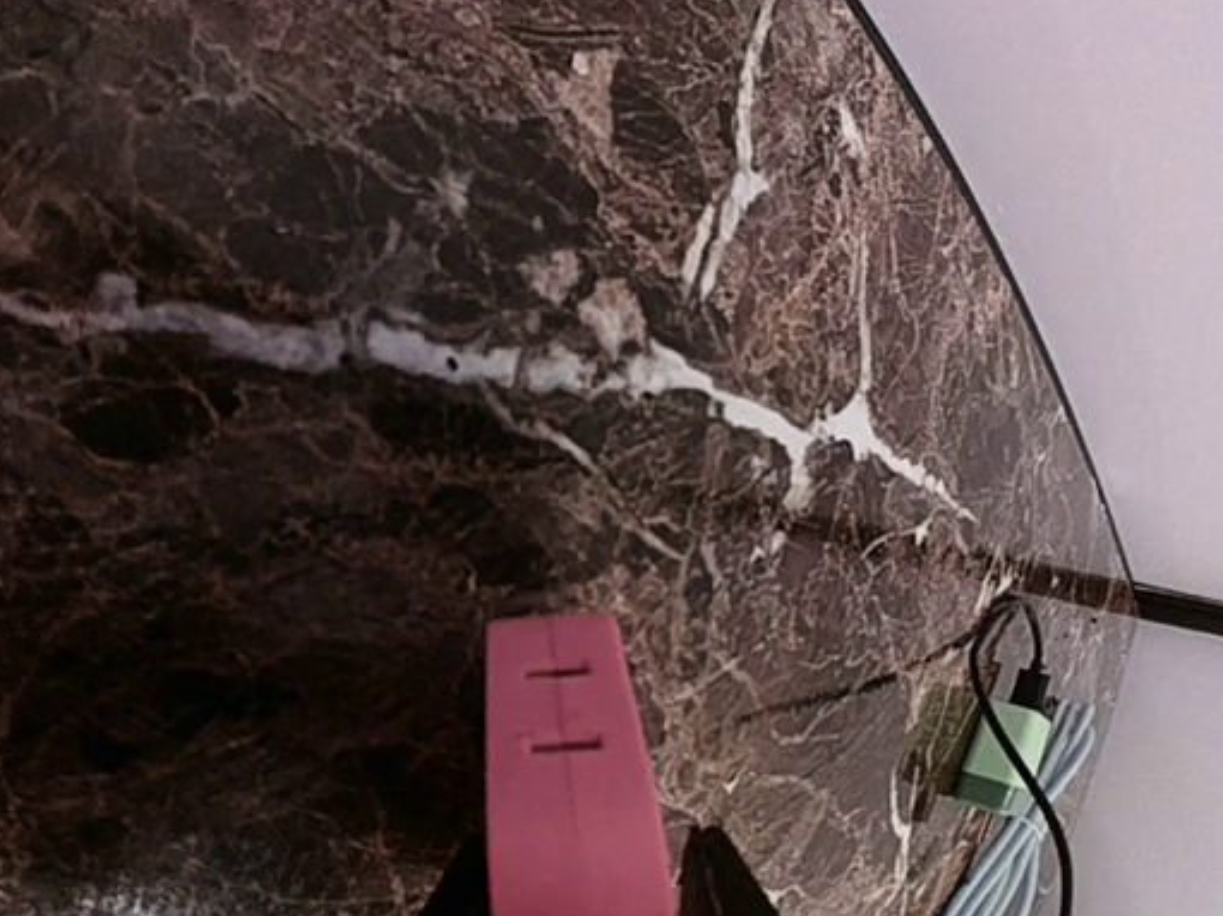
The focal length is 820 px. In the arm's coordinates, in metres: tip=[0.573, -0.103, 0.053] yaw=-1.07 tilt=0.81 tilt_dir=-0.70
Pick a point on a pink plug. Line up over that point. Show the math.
Pink plug: at (571, 811)
Where the gripper would land: (446, 771)
Gap right in the image ≈ -0.016 m (measured parallel to the ground, though from here the point appears right of the landing spot)
Gap up in the image ≈ 0.023 m (measured parallel to the ground, though from here the point appears below the landing spot)
Image right, in the arm's axes = (cos(yaw), sin(yaw)) = (cos(-1.07), sin(-1.07)) = (0.480, -0.877)
Image up, in the arm's axes = (-sin(yaw), cos(yaw)) = (0.877, 0.480)
Move = gap right * image right + gap up * image up = -0.016 * (0.480, -0.877) + 0.023 * (0.877, 0.480) = (0.012, 0.025) m
Goal = tip + move = (0.573, -0.103) + (0.012, 0.025) = (0.585, -0.078) m
Distance to move = sqrt(0.012^2 + 0.025^2) = 0.028 m
Lined up already (within 0.02 m)? 0.028 >= 0.02, so no
